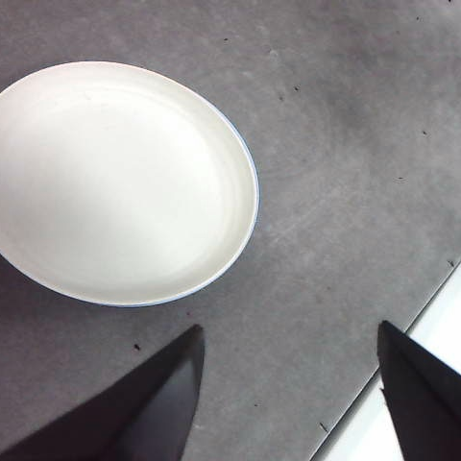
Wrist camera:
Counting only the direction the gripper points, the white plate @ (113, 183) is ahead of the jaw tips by 23 cm.
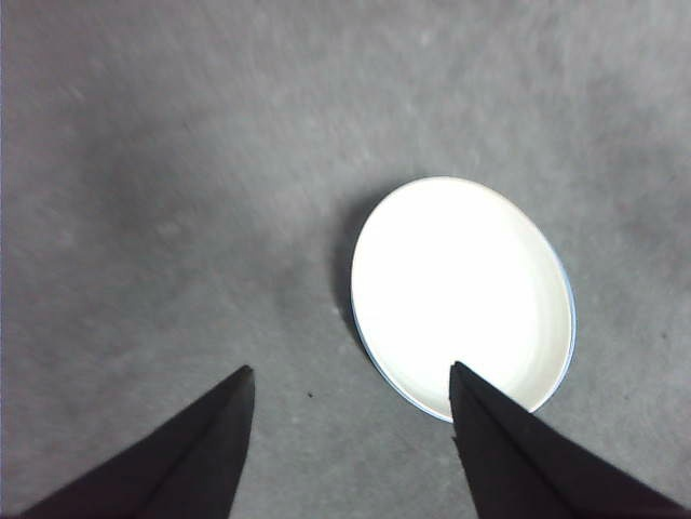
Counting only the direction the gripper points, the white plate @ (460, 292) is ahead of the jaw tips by 29 cm.
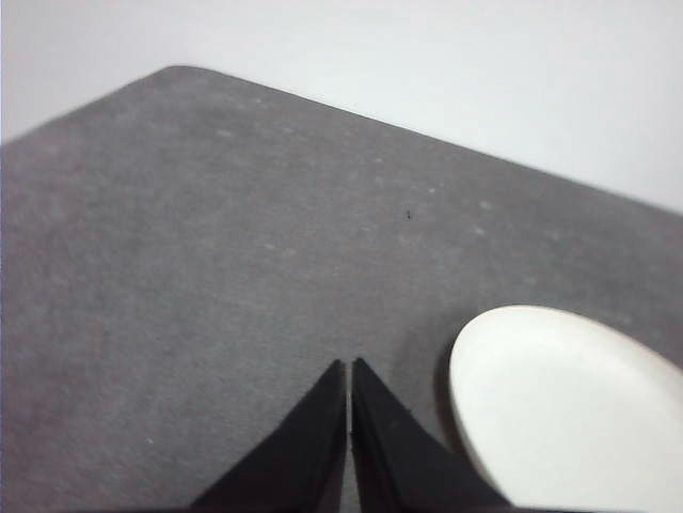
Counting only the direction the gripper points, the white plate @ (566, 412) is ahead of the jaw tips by 15 cm.
